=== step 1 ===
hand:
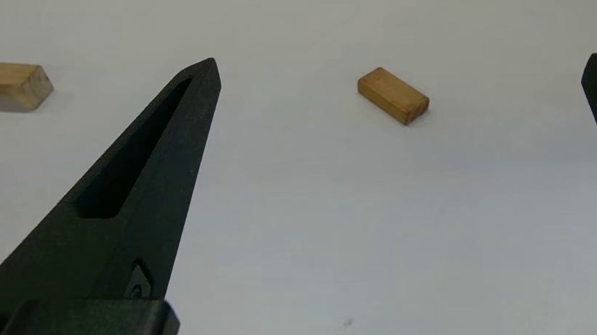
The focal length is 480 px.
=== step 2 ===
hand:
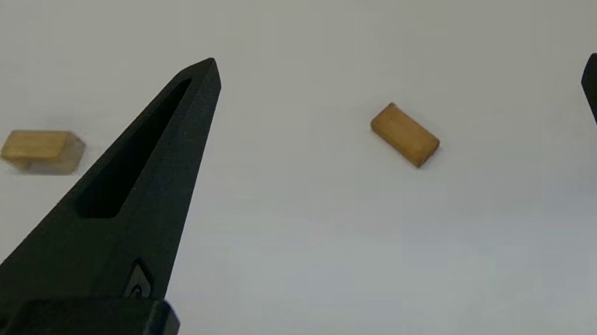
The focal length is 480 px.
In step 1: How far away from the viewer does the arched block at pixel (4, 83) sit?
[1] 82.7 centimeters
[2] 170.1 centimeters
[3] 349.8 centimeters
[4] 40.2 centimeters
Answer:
4
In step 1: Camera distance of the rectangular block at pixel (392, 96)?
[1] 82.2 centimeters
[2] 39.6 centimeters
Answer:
2
